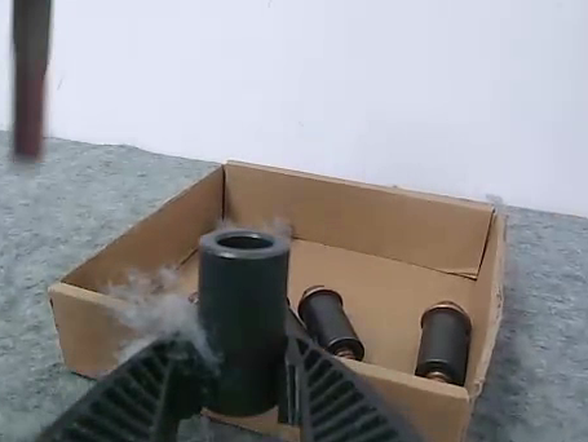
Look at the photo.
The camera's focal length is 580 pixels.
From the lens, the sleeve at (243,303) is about 11 cm away.
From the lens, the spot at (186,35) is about 44 cm away.
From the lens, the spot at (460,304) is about 29 cm away.
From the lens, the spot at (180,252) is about 31 cm away.
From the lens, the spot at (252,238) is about 12 cm away.
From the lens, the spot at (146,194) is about 41 cm away.
